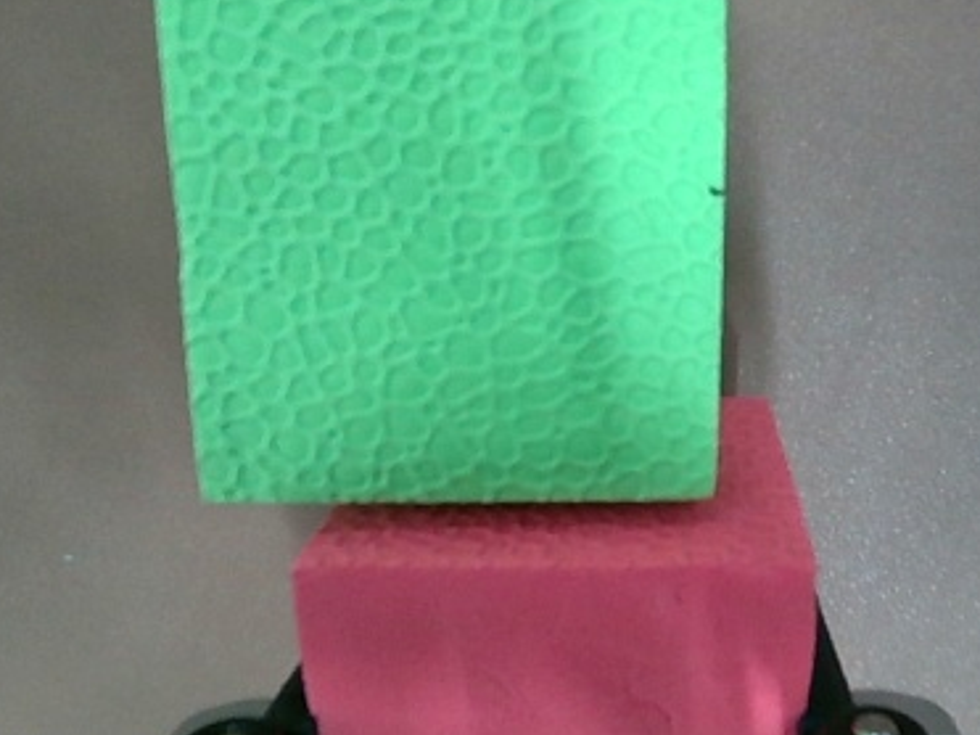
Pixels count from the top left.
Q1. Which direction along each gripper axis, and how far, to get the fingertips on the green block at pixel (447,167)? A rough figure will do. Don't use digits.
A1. Zero inches left; three inches up; two inches back.

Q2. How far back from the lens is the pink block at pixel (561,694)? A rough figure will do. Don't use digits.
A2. Five inches.

